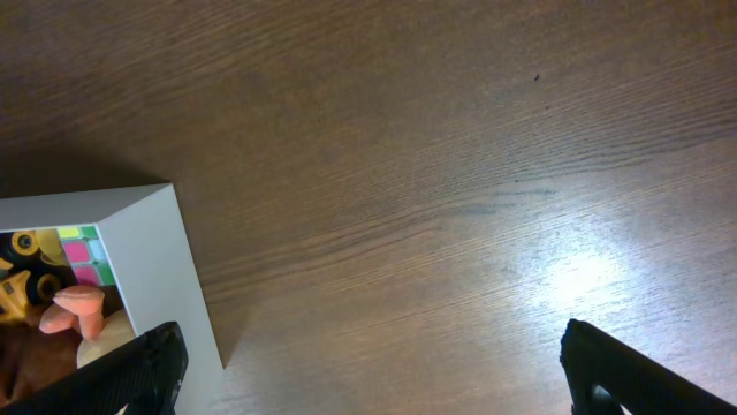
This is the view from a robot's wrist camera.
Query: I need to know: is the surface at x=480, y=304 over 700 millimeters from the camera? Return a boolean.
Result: false
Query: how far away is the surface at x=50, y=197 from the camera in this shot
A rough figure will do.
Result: 298 millimeters
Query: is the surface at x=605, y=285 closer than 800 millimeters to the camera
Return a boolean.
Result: true
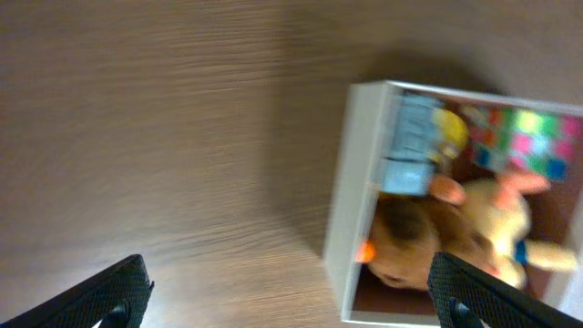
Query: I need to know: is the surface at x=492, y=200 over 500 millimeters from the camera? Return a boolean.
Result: false
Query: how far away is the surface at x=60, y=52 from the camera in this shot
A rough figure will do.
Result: 258 millimeters
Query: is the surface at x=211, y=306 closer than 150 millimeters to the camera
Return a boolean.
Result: false
